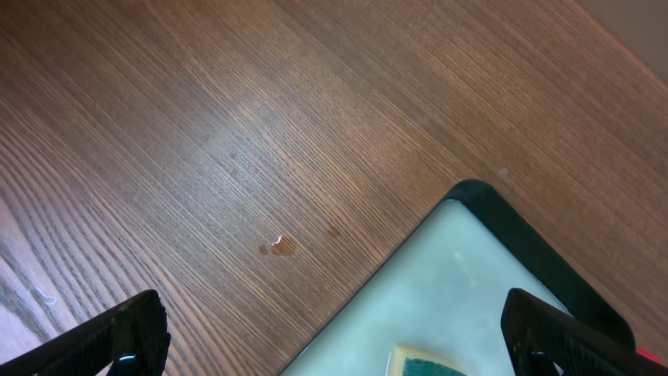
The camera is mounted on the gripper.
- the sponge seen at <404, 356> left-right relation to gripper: Right.
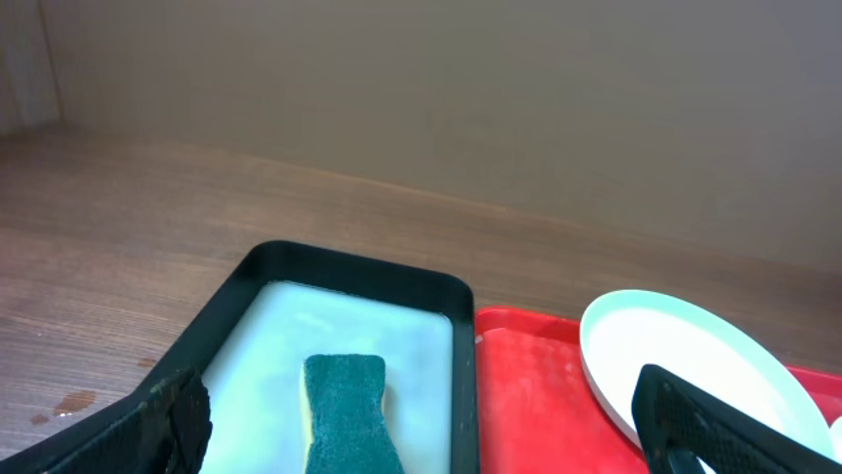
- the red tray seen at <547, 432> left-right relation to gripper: Right.
